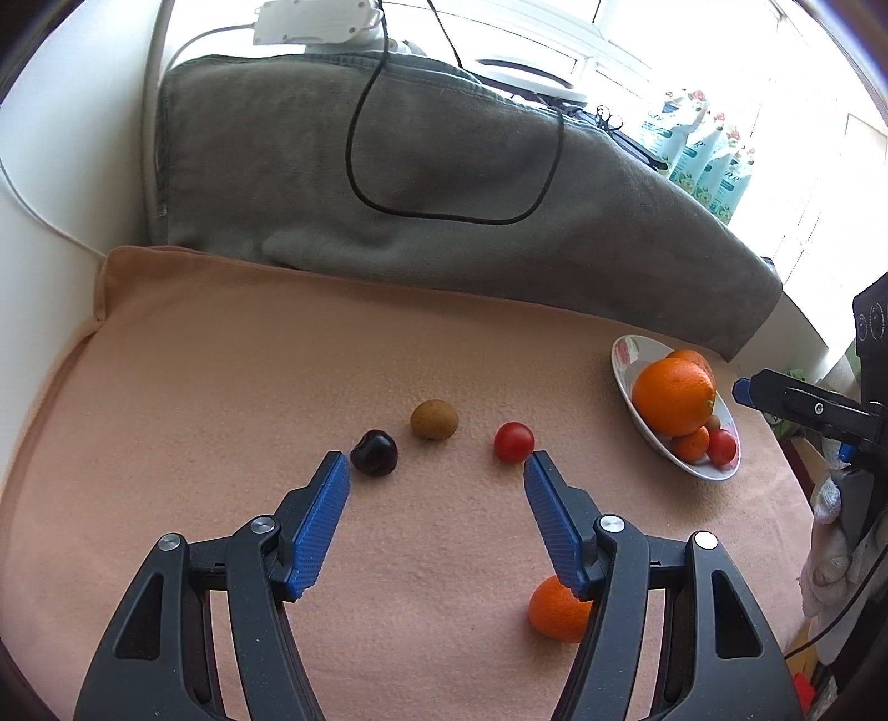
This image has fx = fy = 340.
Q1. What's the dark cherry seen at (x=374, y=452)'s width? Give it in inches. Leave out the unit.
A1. 1.0

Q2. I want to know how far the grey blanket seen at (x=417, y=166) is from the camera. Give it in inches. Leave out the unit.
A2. 8.6

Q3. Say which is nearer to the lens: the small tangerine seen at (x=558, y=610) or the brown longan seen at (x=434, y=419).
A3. small tangerine

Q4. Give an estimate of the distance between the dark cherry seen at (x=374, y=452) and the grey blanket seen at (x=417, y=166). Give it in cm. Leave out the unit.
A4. 20.0

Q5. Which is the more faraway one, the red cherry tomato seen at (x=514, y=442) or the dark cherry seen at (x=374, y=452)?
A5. red cherry tomato

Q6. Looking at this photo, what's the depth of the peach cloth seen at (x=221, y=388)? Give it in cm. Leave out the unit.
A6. 18.5

